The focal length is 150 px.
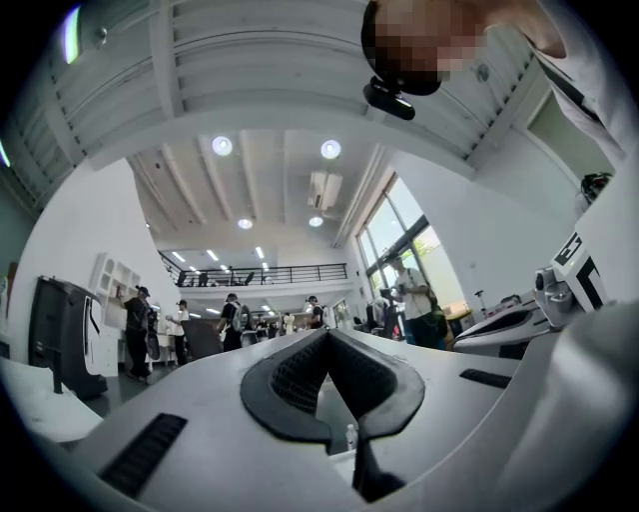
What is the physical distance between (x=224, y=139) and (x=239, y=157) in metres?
1.575

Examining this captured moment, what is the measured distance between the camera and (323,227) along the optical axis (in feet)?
24.348

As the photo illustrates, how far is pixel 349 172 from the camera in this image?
15.999ft

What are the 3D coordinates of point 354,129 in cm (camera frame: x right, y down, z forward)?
(29.0, -113.2, 112.1)

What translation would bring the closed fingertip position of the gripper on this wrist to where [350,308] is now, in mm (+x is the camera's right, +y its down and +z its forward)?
(1219, 2292, 6213)

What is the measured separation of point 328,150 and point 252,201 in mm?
3771

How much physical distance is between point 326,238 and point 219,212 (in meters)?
5.264

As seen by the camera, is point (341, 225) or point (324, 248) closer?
point (341, 225)

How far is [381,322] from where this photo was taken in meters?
4.050

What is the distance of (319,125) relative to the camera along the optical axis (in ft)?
3.478

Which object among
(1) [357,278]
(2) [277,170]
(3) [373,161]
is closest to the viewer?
(3) [373,161]

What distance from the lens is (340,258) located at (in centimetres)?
705.4

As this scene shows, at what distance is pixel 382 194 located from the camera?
4.551 metres

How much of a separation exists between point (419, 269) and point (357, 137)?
3.328 meters

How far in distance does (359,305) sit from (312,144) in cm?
594.5

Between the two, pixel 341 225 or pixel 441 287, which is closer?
pixel 441 287

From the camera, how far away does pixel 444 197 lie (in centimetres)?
227.3

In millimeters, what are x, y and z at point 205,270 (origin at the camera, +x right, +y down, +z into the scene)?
(-5404, 723, 5911)

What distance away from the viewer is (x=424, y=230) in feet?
10.582

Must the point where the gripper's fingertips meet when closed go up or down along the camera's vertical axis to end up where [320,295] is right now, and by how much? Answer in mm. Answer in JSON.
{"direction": "down", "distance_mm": 1688}

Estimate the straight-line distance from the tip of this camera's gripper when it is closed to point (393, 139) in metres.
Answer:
1.784

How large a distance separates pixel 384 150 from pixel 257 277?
646.1cm

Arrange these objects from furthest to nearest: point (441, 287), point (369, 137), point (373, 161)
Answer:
1. point (373, 161)
2. point (441, 287)
3. point (369, 137)

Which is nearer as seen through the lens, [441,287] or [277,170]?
[441,287]

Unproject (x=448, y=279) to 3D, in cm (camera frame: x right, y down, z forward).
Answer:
(265.6, 52.2, 262.9)

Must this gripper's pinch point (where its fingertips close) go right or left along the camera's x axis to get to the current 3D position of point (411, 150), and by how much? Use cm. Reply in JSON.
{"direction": "right", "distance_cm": 96.9}

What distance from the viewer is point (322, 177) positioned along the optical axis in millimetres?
4505
